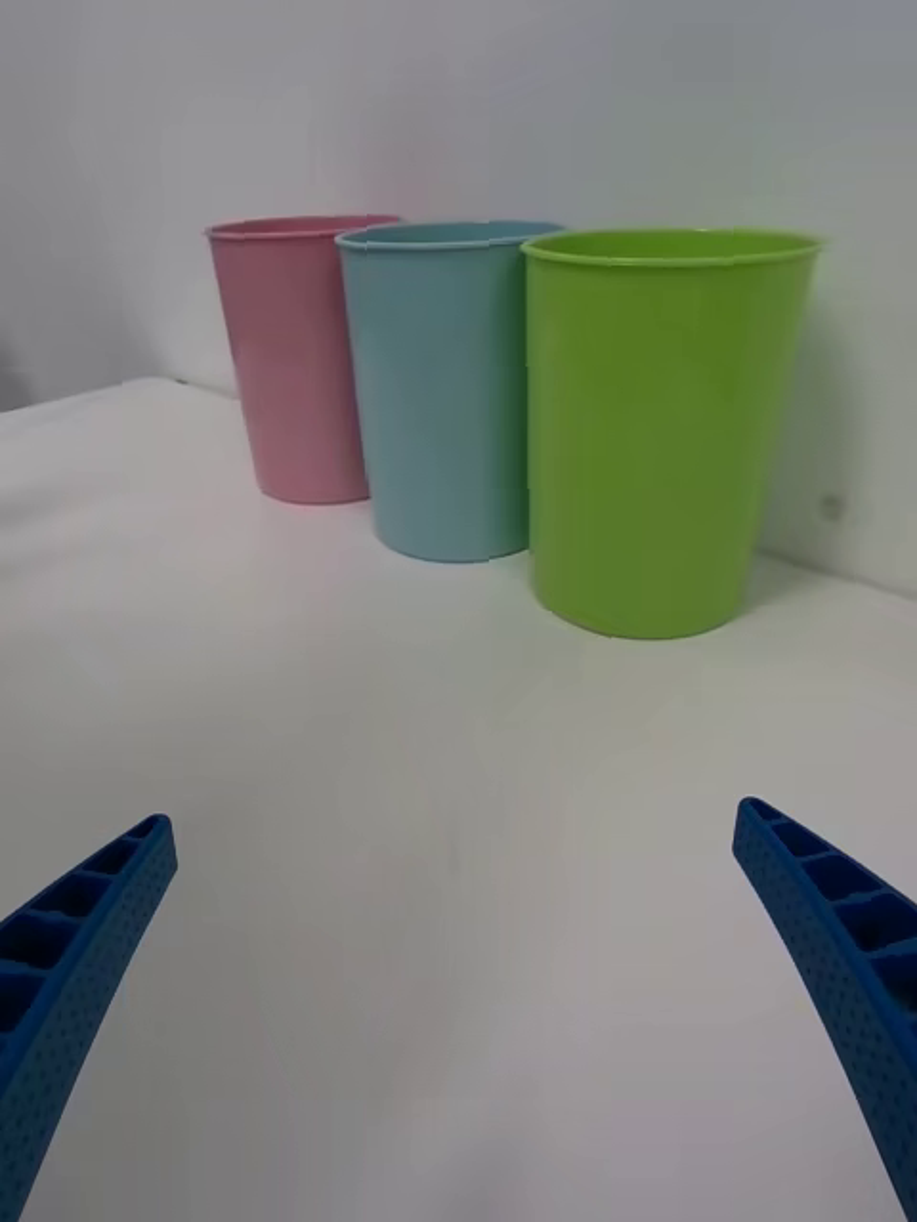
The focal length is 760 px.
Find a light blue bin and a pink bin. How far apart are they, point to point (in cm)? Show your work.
Light blue bin: at (447, 388), depth ≈ 50.5 cm
Pink bin: at (298, 359), depth ≈ 60.8 cm
Offset in the image plane ≈ 13.3 cm
Depth offset = 60.8 - 50.5 = 10.3 cm
Straight-line distance = √(offset in the image plane² + depth offset²) = √(13.3² + 10.3²) = 16.8 cm
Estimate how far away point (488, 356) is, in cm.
49.5
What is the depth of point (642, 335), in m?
0.381
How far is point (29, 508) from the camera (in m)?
0.698
